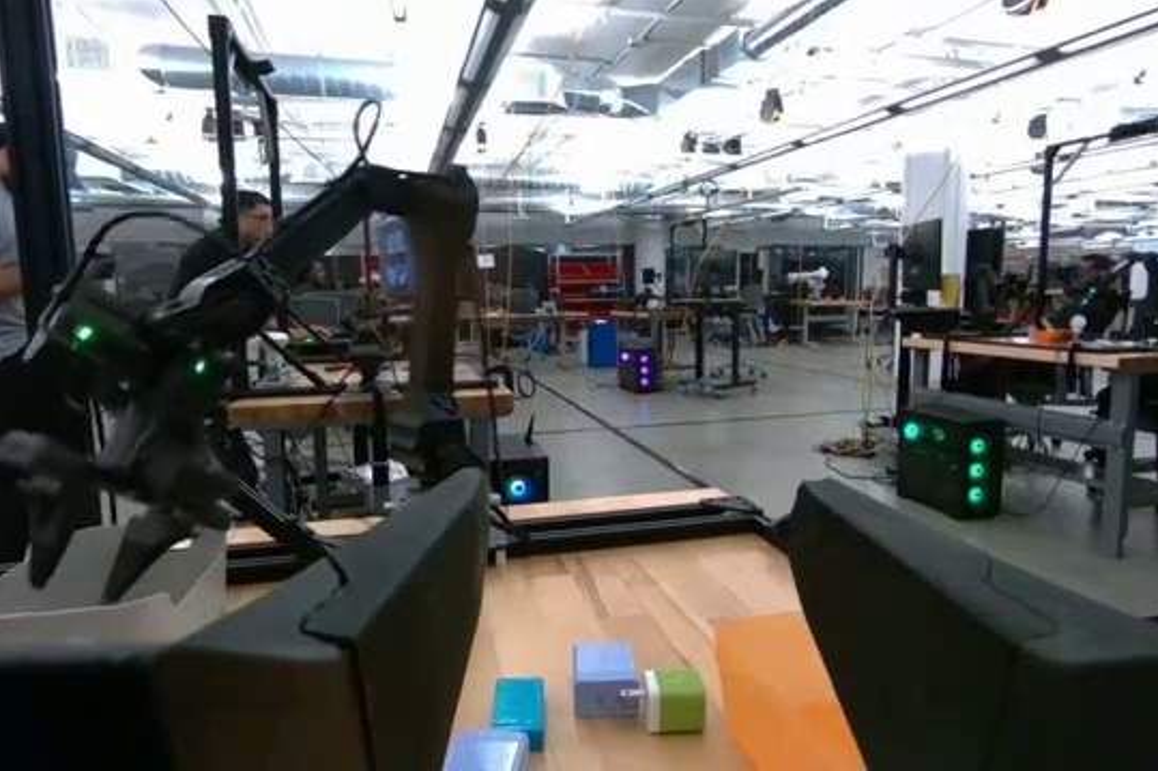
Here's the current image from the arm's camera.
Q: Quick check: how far is the blue block at (518,705) from the green block at (675,692)? Use millimetres. Number only.
A: 106
Q: How far does the camera sit from the blue block at (518,705)? Use millimetres. Number only.
A: 471
Q: What would you say the width of the green block at (675,692) is? Use millimetres. Number only.
A: 40
